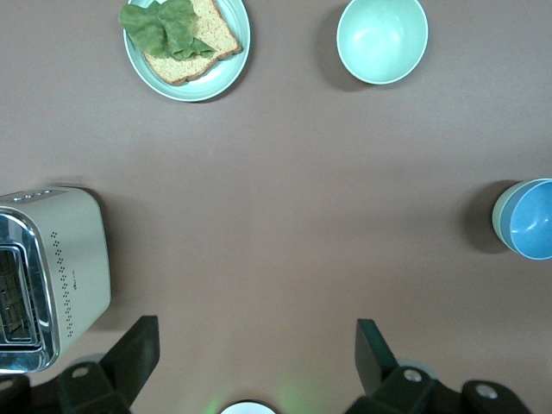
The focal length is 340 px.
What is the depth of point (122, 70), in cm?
55.6
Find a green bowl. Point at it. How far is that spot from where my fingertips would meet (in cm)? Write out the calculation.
Where the fingertips would meet: at (257, 337), depth ≈ 16.4 cm
Green bowl: at (382, 34), depth ≈ 53.1 cm
Forward = object depth − fingertip depth = 53.1 − 16.4 = 36.7 cm
Right of the fingertips ≈ 17.6 cm
Down from the fingertips ≈ -34.5 cm
Total distance = √(forward² + right² + down²) = √(36.7² + 17.6² + (-34.5)²) = 53.4 cm
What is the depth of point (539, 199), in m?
0.57
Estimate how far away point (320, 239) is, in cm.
62.0
